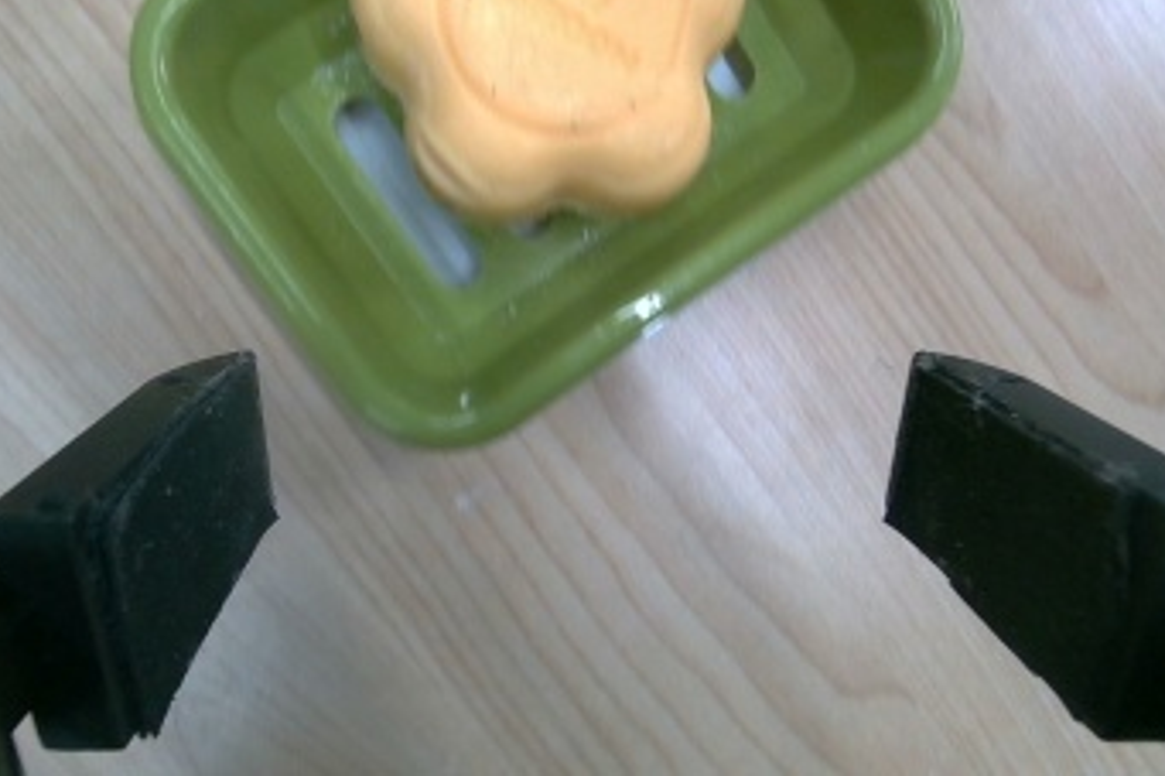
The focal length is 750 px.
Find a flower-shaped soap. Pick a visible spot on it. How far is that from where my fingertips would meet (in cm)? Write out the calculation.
Where the fingertips would meet: pixel (597, 408), depth ≈ 11.2 cm
Flower-shaped soap: pixel (541, 52), depth ≈ 10.8 cm
Forward = object depth - fingertip depth = 10.8 - 11.2 = -0.4 cm
Right of the fingertips ≈ -0.8 cm
Down from the fingertips ≈ -5.2 cm
Total distance = √(forward² + right² + down²) = √((-0.4)² + (-0.8)² + (-5.2)²) = 5.3 cm
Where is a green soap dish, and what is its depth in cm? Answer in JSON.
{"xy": [445, 357], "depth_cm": 13.8}
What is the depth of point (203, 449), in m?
0.08
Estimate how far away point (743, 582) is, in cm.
16.9
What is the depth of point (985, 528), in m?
0.08
